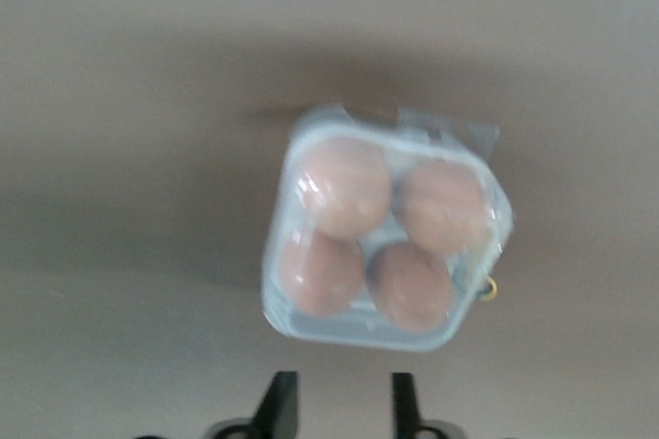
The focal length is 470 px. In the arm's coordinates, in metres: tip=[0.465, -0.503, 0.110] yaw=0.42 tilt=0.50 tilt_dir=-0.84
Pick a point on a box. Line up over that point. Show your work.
Box: at (383, 240)
Where the gripper would land: (326, 280)
Gap right in the picture ≈ 0.032 m
Gap up in the picture ≈ 0.002 m
Picture right, in the arm's axes = (cos(yaw), sin(yaw)) = (cos(0.42), sin(0.42)) = (0.913, 0.408)
Picture up, in the arm's axes = (-sin(yaw), cos(yaw)) = (-0.408, 0.913)
Move = gap right · picture right + gap up · picture up = 0.032 · (0.913, 0.408) + 0.002 · (-0.408, 0.913) = (0.028, 0.015) m
Goal = tip + move = (0.465, -0.503) + (0.028, 0.015) = (0.493, -0.488) m
Length of the move = √(0.028² + 0.015²) = 0.032 m
Lined up before the move (within 0.02 m)? 0.032 ≥ 0.02, so no
